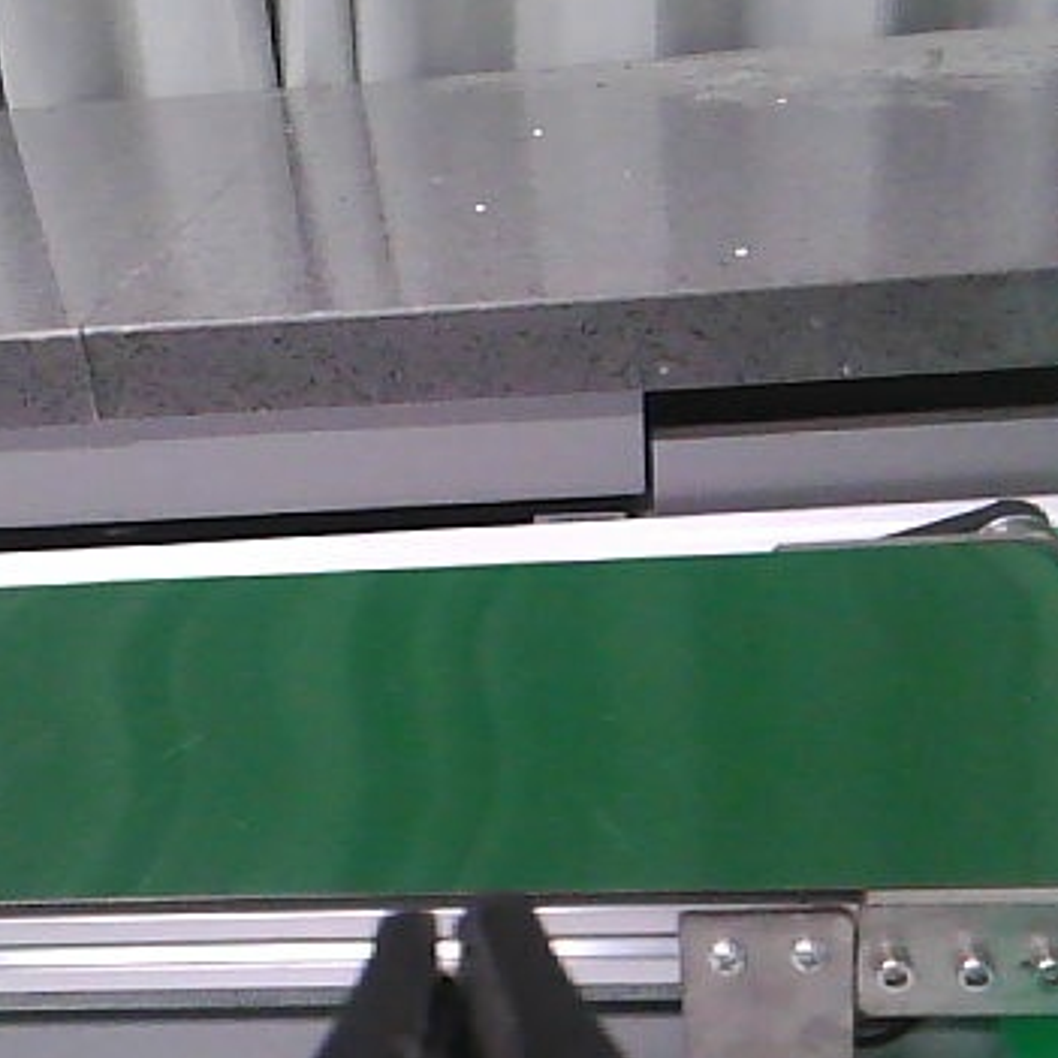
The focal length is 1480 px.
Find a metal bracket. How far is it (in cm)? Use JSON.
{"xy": [770, 1026], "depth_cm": 30.0}
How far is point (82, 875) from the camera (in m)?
0.32
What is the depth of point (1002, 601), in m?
0.39
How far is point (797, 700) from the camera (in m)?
0.35
